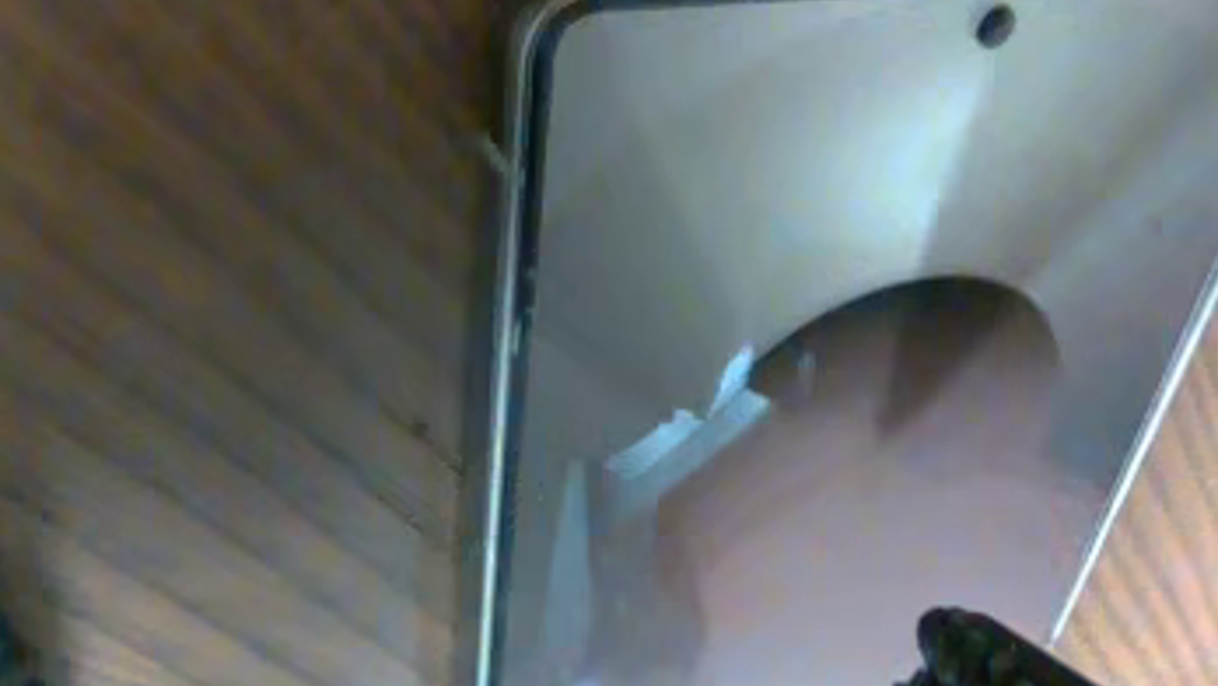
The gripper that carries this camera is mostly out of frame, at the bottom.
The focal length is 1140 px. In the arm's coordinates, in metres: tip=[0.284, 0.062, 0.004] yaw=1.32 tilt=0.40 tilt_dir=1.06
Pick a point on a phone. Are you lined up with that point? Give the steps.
Phone: at (890, 166)
Going straight down, the gripper lands at: (420, 534)
Gap right in the image ≈ 0.041 m
Gap up in the image ≈ 0.035 m
Image right, in the arm's axes = (cos(yaw), sin(yaw)) = (cos(1.32), sin(1.32)) = (0.248, 0.969)
Image up, in the arm's axes = (-sin(yaw), cos(yaw)) = (-0.969, 0.248)
Move = gap right · image right + gap up · image up = 0.041 · (0.248, 0.969) + 0.035 · (-0.969, 0.248) = (-0.024, 0.048) m
New position = tip + move = (0.284, 0.062) + (-0.024, 0.048) = (0.260, 0.110) m
Length of the move = √((-0.024)² + 0.048²) = 0.054 m
Lined up (within 0.02 m)? 0.054 ≥ 0.02, so no
